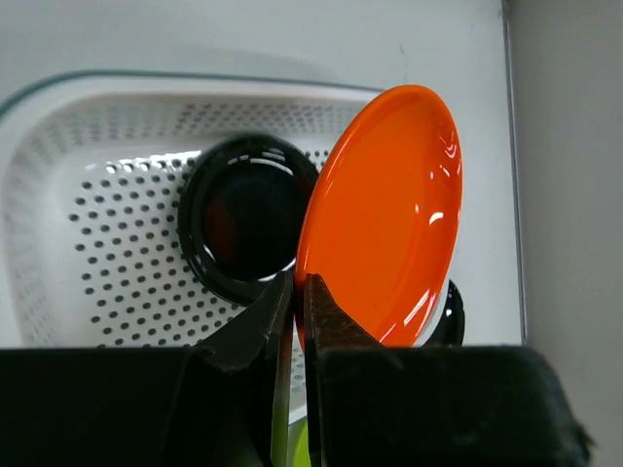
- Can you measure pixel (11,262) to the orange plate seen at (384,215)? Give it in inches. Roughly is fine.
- 7 inches.
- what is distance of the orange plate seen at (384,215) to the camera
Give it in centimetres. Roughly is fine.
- 20 centimetres.
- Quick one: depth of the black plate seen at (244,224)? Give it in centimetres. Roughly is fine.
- 32 centimetres.
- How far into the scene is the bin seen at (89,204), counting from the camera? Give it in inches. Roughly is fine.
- 11 inches.
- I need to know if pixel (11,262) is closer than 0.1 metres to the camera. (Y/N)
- N.
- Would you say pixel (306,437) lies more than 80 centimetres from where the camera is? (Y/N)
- N.
